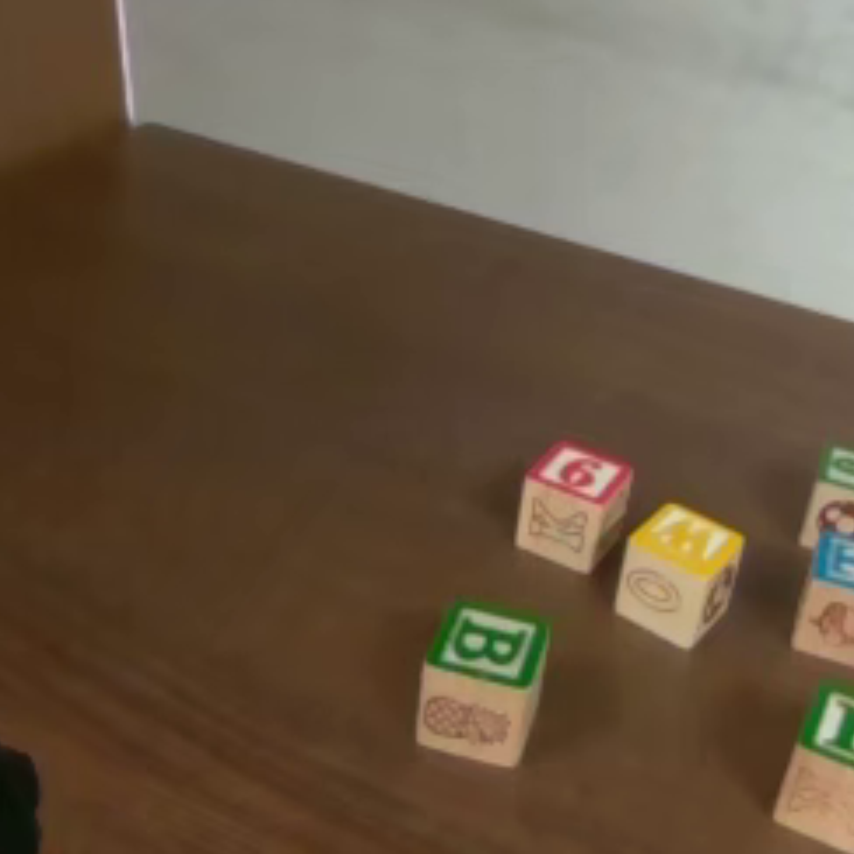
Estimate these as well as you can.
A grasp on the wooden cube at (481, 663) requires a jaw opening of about 0.031 m.
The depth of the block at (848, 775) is 0.299 m.
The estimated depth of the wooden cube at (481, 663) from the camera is 0.310 m.
